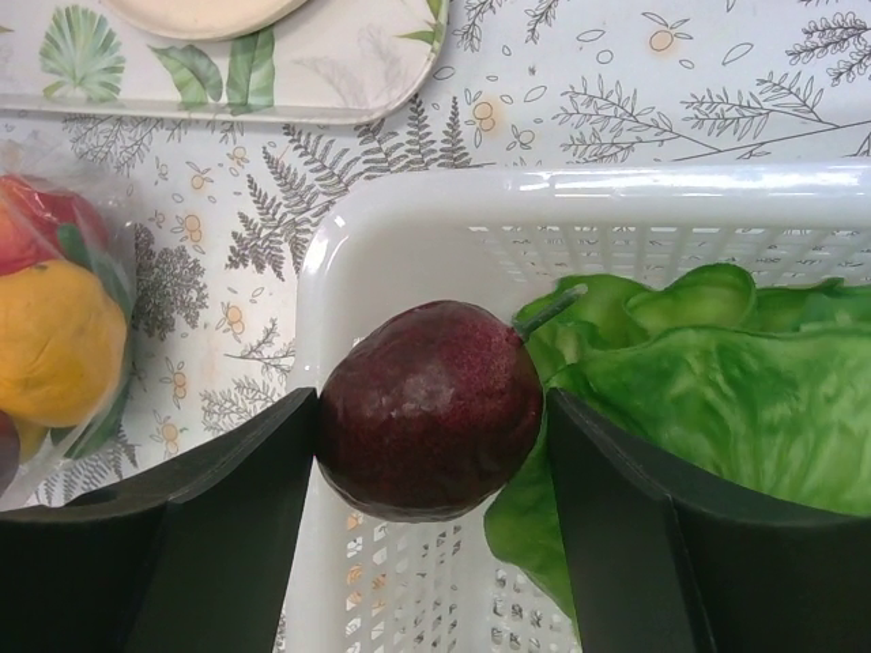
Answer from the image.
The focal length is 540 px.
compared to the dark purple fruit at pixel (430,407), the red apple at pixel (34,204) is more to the left in this shot.
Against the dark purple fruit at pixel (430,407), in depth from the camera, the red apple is farther.
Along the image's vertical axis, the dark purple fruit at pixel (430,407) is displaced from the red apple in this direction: down.
